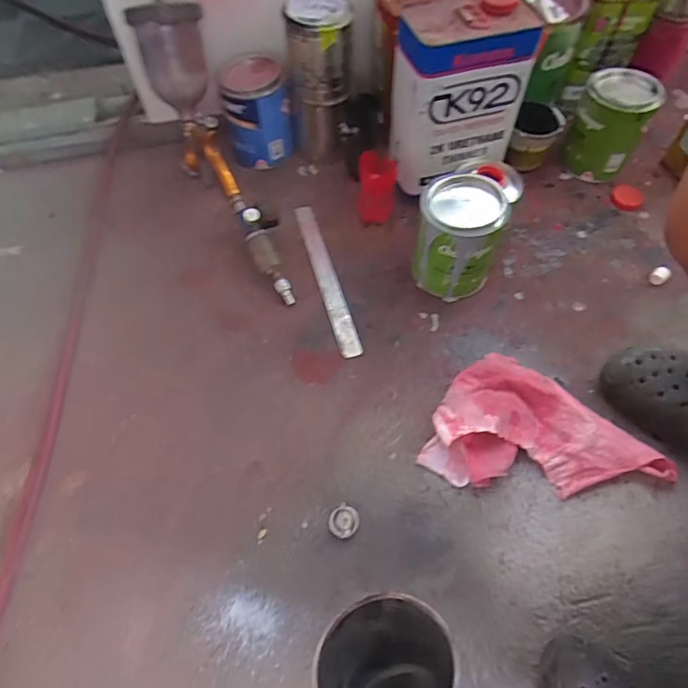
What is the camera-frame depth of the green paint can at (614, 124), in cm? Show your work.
Edges: (637, 70), (582, 180)
True size across the view ≈ 19.6 cm
Apparent size = √((637 - 582)² + (180 - 70)²) = 123 px
Focal length ≈ 500 px
Depth = focal length · true size / apparent size = 500 · 19.6 / 123 = 79.7 cm
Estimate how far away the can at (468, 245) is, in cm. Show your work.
Edges: (455, 174), (455, 301)
True size across the view ≈ 17.2 cm
Apparent size = 301 - 174 = 127 px
Depth = focal length · true size / apparent size = 500 · 17.2 / 127 = 67.7 cm
